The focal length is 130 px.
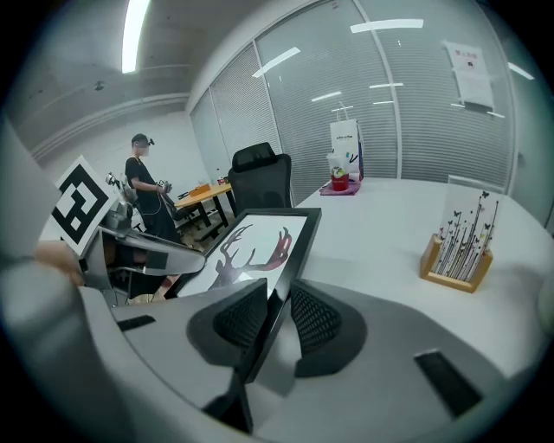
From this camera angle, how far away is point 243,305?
7.5cm

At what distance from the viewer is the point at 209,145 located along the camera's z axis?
2.292 meters

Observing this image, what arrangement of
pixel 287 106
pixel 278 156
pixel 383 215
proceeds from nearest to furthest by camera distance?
pixel 383 215
pixel 278 156
pixel 287 106

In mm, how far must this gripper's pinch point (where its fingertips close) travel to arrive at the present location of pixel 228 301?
46

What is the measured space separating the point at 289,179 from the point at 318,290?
92.4 cm

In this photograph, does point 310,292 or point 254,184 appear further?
point 254,184

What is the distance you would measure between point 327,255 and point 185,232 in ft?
10.626

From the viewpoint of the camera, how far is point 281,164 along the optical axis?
92.2 cm

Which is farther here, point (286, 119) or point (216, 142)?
point (216, 142)

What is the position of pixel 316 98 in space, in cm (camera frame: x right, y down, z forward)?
(32.1, -105.1, 88.8)

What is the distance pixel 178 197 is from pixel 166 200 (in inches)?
13.07

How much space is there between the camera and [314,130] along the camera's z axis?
1067 mm

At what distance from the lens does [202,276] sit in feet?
0.477

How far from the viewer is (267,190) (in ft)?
3.185

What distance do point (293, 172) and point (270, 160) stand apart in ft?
1.907

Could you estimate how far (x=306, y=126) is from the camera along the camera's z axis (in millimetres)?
1091

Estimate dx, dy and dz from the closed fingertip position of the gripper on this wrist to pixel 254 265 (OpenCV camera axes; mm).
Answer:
(-21, 0, 31)

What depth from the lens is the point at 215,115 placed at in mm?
1758

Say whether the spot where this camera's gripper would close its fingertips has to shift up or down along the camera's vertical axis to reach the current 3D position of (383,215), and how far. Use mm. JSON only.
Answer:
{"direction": "up", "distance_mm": 59}

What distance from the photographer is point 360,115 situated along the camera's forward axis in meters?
0.767

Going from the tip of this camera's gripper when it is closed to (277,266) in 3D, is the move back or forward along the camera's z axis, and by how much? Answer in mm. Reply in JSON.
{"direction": "forward", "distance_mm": 24}

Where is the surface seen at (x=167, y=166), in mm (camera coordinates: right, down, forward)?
(-2487, -1125, 2249)

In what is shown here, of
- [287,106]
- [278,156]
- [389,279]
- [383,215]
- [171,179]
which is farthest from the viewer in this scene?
[171,179]

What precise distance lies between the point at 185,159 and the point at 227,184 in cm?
199.8

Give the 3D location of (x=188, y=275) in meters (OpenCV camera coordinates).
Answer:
(-0.126, 0.080, 0.149)

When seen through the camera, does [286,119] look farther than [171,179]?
No
